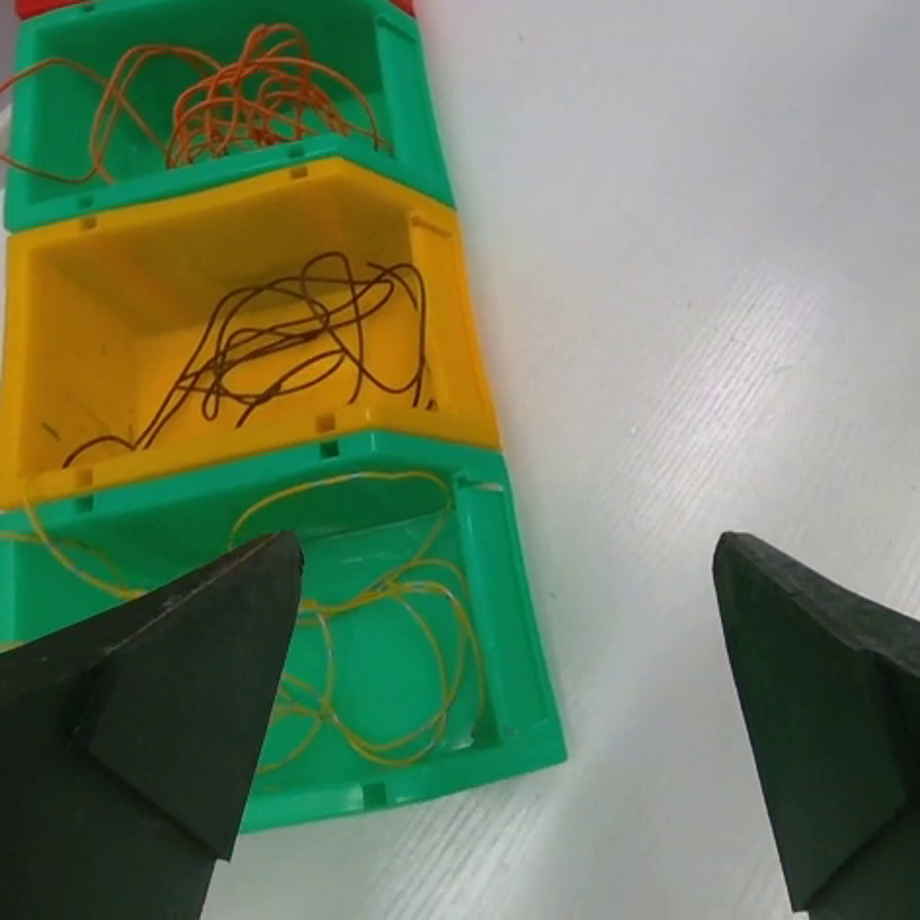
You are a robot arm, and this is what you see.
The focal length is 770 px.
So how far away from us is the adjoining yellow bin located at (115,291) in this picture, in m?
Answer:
roughly 0.333 meters
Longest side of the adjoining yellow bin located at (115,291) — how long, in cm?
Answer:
roughly 17.9 centimeters
